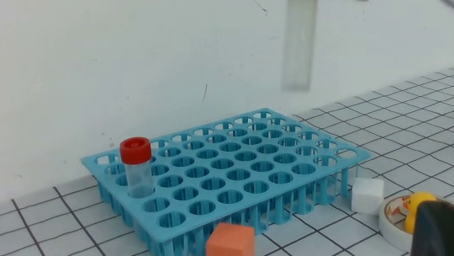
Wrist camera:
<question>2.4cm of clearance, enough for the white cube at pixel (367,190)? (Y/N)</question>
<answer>N</answer>
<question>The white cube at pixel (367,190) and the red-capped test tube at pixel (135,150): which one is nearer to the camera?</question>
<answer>The red-capped test tube</answer>
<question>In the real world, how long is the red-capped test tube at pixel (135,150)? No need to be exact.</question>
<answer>Roughly 6cm</answer>
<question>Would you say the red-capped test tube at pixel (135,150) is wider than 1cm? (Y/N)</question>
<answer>Y</answer>
